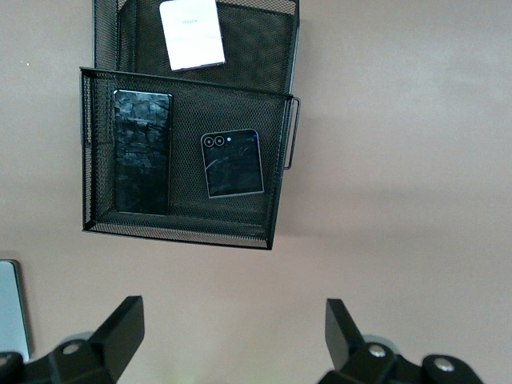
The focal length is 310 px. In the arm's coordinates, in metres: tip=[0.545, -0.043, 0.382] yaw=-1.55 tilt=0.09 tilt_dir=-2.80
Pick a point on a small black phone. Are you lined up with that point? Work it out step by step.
Small black phone: pixel (233, 164)
Spot straight below the gripper: (242, 195)
Error right in the image ≈ -0.010 m
Error up in the image ≈ 0.048 m
Image right, in the arm's axes = (cos(yaw), sin(yaw)) = (cos(-1.55), sin(-1.55)) = (0.021, -1.000)
Image up, in the arm's axes = (-sin(yaw), cos(yaw)) = (1.000, 0.021)
Move = error right × image right + error up × image up = -0.010 × (0.021, -1.000) + 0.048 × (1.000, 0.021) = (0.048, 0.011) m
Target = tip + move = (0.545, -0.043) + (0.048, 0.011) = (0.593, -0.032) m
Distance to move = √(0.048² + 0.011²) = 0.049 m
Lined up (within 0.02 m)? 0.049 ≥ 0.02, so no
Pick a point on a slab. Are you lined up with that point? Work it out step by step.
Slab: pixel (142, 153)
Spot straight below the gripper: (242, 195)
Error right in the image ≈ -0.126 m
Error up in the image ≈ 0.064 m
Image right, in the arm's axes = (cos(yaw), sin(yaw)) = (cos(-1.55), sin(-1.55)) = (0.021, -1.000)
Image up, in the arm's axes = (-sin(yaw), cos(yaw)) = (1.000, 0.021)
Move = error right × image right + error up × image up = -0.126 × (0.021, -1.000) + 0.064 × (1.000, 0.021) = (0.061, 0.127) m
Target = tip + move = (0.545, -0.043) + (0.061, 0.127) = (0.606, 0.084) m
Distance to move = √(0.061² + 0.127²) = 0.141 m
Lined up (within 0.02 m)? 0.141 ≥ 0.02, so no
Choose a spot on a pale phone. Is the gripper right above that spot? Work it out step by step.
Pale phone: pixel (193, 34)
Spot straight below the gripper: (242, 195)
Error right in the image ≈ -0.065 m
Error up in the image ≈ 0.225 m
Image right, in the arm's axes = (cos(yaw), sin(yaw)) = (cos(-1.55), sin(-1.55)) = (0.021, -1.000)
Image up, in the arm's axes = (-sin(yaw), cos(yaw)) = (1.000, 0.021)
Move = error right × image right + error up × image up = -0.065 × (0.021, -1.000) + 0.225 × (1.000, 0.021) = (0.224, 0.070) m
Target = tip + move = (0.545, -0.043) + (0.224, 0.070) = (0.769, 0.027) m
Distance to move = √(0.224² + 0.070²) = 0.235 m
Lined up (within 0.02 m)? 0.235 ≥ 0.02, so no
